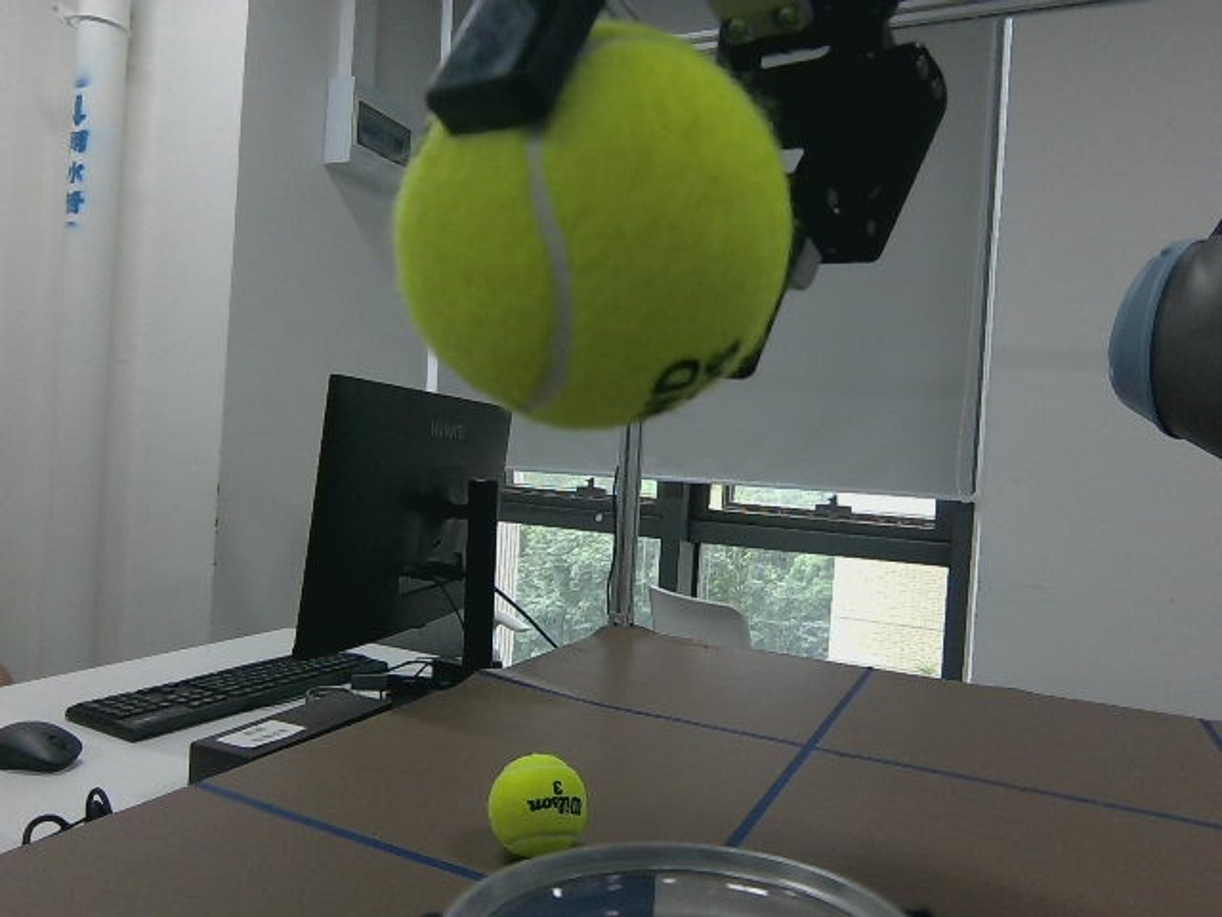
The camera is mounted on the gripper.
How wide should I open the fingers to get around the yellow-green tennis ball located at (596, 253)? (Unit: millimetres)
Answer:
68mm
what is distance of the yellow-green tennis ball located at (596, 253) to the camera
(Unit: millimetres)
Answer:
136mm
